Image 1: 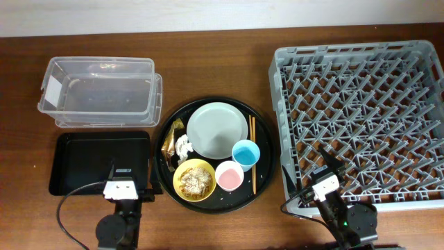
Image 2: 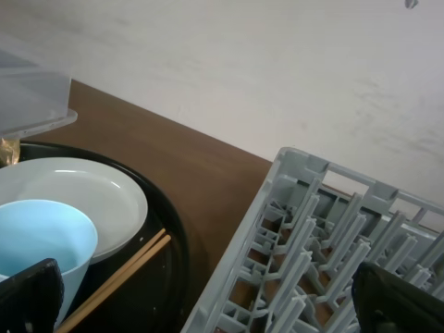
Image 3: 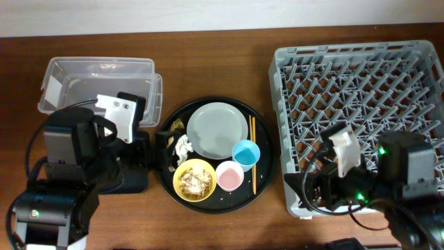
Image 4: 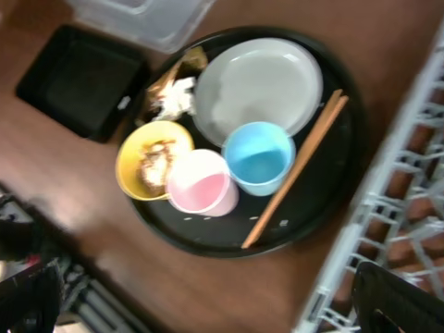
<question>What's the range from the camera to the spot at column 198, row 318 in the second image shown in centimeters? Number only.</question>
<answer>16.8</answer>
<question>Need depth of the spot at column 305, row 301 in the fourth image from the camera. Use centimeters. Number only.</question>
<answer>35.8</answer>
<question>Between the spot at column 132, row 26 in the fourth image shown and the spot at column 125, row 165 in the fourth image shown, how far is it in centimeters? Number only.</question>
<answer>26.4</answer>
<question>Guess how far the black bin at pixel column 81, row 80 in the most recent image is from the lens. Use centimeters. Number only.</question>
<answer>59.7</answer>
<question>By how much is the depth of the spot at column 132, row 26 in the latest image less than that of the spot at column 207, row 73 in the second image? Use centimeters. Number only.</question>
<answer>10.7</answer>
